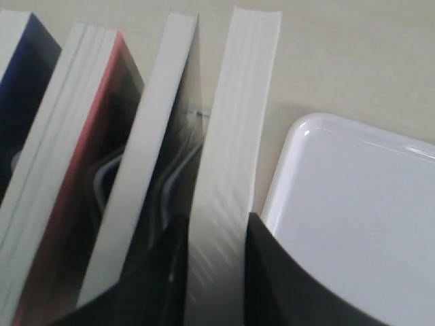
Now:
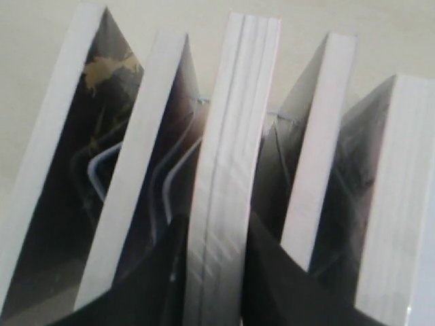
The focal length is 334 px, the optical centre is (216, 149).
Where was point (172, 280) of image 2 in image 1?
on the gripper
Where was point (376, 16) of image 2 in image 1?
[305, 27]
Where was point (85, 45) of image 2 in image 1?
out of view
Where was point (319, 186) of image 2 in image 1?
[144, 159]
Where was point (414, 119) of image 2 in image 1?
[240, 93]
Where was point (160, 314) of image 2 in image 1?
on the gripper
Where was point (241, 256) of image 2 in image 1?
on the gripper
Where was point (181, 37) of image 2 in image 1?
[24, 13]
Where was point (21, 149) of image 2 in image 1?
out of view
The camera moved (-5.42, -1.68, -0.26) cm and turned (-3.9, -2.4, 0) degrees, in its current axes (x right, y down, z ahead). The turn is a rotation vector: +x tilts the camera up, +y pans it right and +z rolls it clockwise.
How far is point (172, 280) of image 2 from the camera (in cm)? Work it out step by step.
In image 1: it moves with the camera, so can't triangulate
Estimated depth ~ 7.7 cm
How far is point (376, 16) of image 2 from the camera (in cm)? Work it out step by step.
In image 1: (305, 27)
Lens distortion: small
Corrected for the turn = (305, 27) rotated by (3.9, 2.4, 0) degrees = (323, -1)
Shift in x = 323 - 376 = -53 px
Pixels from centre = 323 - 216 = 107 px
Depth = (focal length * move right - pixels from centre * move ahead) / shift = (334 * (-5.42) - 107 * (-0.26)) / (-53) = (-1810.28 - (-27.82)) / (-53) = -1782.46 / (-53) = 33.6 cm
